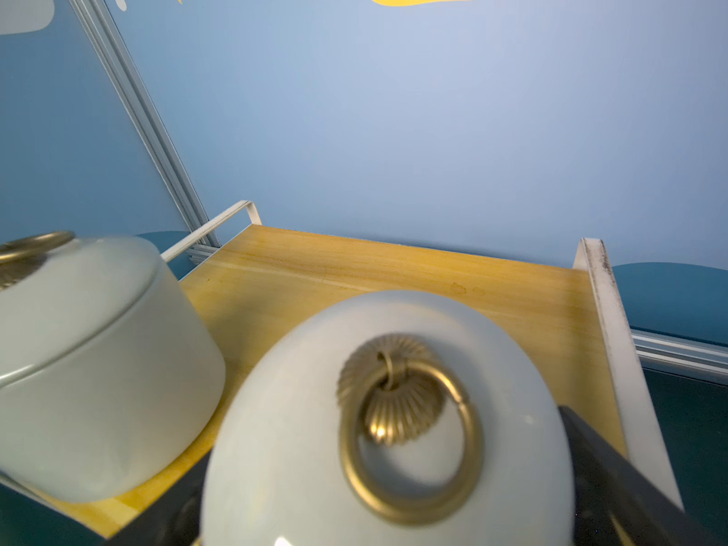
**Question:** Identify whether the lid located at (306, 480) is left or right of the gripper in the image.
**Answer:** left

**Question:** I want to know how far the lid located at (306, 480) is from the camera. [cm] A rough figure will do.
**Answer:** 6

